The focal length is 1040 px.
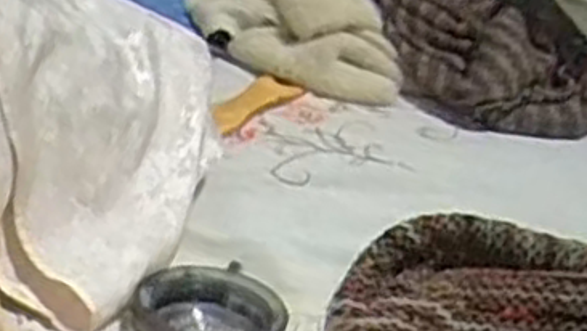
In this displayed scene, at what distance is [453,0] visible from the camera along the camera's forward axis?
0.896 meters

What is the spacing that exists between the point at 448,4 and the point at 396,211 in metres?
0.294

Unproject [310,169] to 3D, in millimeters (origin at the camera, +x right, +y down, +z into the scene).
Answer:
(11, 3, 678)

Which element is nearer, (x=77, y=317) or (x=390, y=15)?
(x=77, y=317)

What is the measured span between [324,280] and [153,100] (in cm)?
14.4

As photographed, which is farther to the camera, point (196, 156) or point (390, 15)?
point (390, 15)

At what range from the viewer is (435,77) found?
83.9cm

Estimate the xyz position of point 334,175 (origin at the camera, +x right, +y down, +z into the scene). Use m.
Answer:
(0.026, 0.007, 0.680)

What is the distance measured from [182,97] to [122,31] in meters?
0.061

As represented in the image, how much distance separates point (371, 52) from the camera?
0.844 metres

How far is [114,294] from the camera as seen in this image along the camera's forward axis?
0.504m

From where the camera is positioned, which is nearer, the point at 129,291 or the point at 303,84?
the point at 129,291

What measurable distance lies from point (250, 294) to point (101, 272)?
3.10 inches

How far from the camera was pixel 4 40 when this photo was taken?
1.682 ft

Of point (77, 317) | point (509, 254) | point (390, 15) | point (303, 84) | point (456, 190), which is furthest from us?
point (390, 15)

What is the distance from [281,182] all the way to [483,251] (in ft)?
0.518

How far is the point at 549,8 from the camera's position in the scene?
0.868m

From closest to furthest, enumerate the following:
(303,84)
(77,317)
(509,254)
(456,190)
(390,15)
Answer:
(77,317) → (509,254) → (456,190) → (303,84) → (390,15)

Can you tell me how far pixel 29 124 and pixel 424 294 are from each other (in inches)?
8.67

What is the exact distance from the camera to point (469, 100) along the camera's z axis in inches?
31.38

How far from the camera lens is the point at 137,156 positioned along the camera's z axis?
0.577 meters

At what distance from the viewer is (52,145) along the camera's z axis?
0.534m

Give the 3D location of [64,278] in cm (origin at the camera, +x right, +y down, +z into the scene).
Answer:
(-11.0, 5.5, 49.6)
